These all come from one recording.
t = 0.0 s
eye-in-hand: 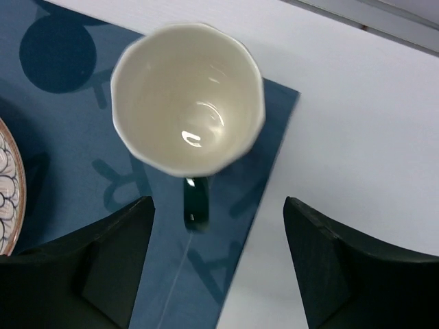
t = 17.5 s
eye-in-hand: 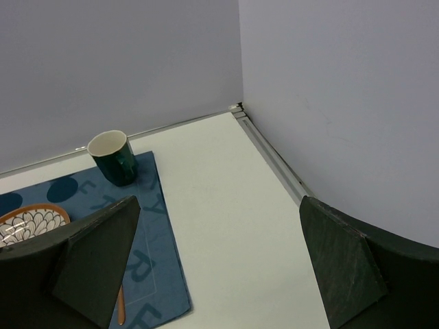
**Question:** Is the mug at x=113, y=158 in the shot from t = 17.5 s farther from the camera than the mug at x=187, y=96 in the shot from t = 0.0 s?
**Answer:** Yes.

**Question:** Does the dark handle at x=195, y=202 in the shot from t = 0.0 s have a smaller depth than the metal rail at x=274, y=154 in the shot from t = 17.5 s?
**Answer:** Yes.

